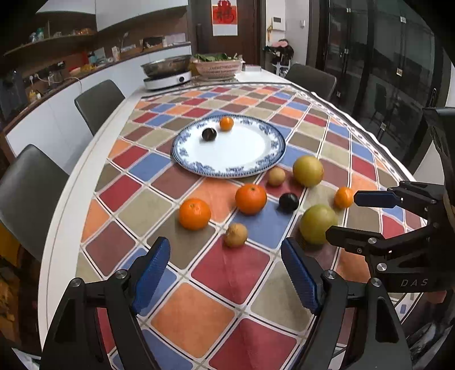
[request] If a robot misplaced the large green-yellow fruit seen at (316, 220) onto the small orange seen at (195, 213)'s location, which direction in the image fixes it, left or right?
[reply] Right.
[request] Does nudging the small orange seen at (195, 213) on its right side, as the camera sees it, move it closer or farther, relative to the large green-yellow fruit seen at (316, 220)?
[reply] Farther.
